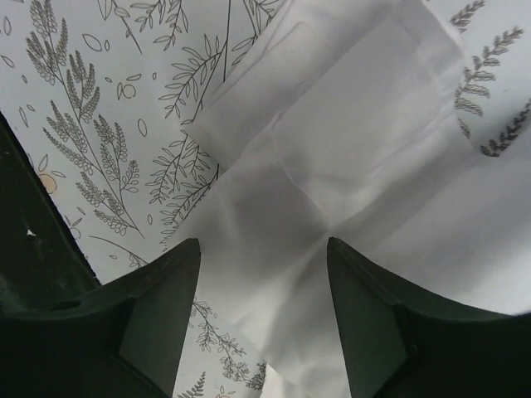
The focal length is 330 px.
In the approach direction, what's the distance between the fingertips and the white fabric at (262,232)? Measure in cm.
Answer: 0.8 centimetres
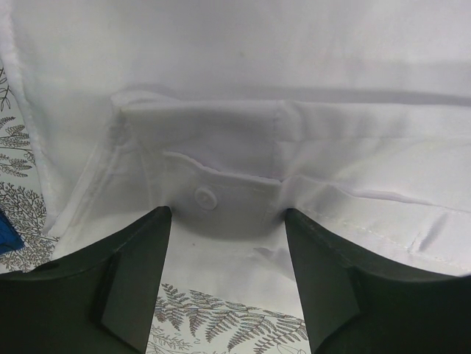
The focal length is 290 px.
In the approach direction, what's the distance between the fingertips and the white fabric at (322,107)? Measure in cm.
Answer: 1.8 centimetres
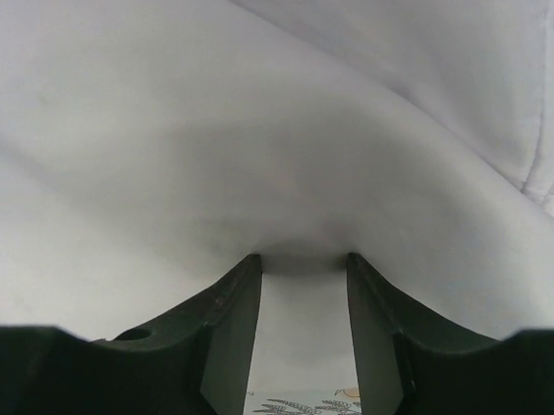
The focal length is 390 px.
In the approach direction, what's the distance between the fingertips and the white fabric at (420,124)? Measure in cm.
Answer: 2.0 centimetres
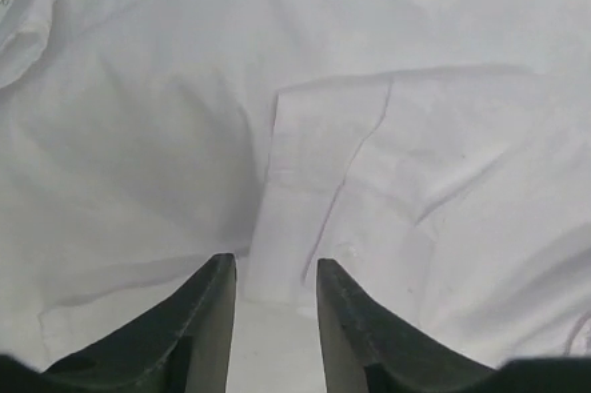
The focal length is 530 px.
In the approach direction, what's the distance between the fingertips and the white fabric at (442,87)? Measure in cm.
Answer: 17.0 centimetres
